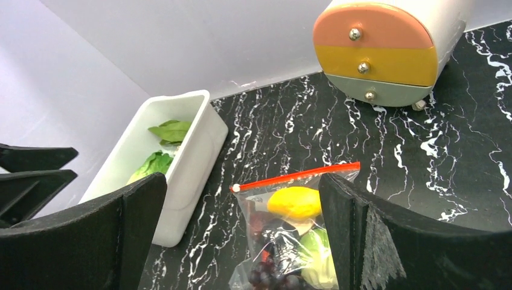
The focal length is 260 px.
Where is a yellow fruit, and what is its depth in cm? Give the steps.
Pixel: (294, 202)
Endpoints: (294, 186), (294, 219)
Size in pixels = 219 - 186 = 33 px
True size ≈ 5.9 cm
Depth = focal length × true size / size in pixels = 260 × 5.9 / 33 = 46.5 cm
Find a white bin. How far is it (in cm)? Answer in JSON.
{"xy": [187, 107], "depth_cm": 78.0}
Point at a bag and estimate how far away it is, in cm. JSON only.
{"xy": [288, 264], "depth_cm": 40.7}
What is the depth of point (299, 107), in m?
0.706
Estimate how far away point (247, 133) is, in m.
0.751
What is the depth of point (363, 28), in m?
0.428
